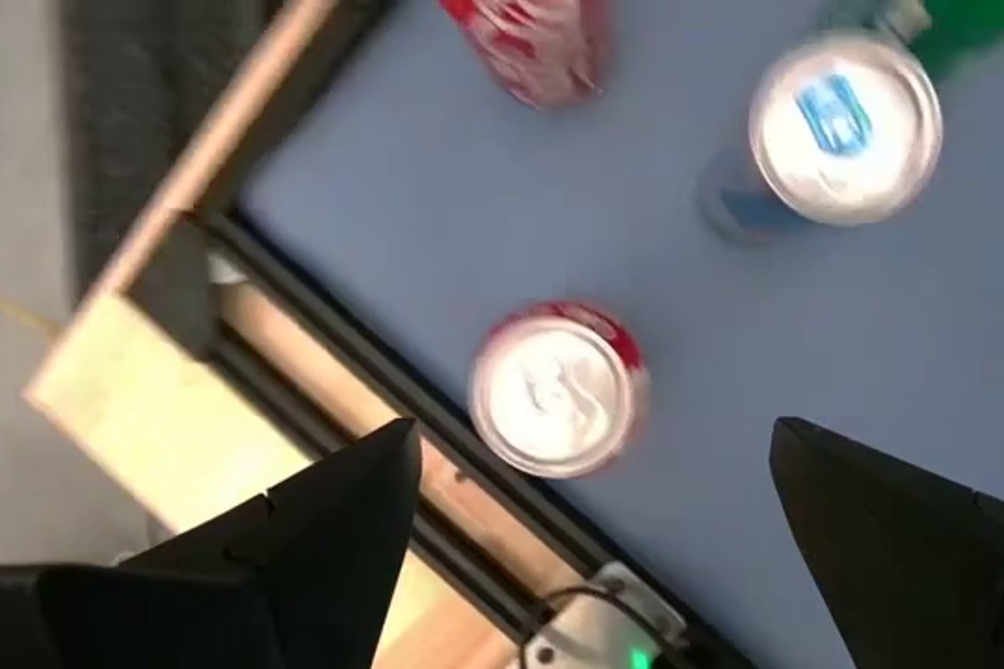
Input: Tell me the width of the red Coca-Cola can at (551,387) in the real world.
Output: 2.4 in
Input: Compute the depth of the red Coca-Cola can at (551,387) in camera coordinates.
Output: 8.4 in
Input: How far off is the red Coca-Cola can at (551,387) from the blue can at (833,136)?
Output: 4.7 in
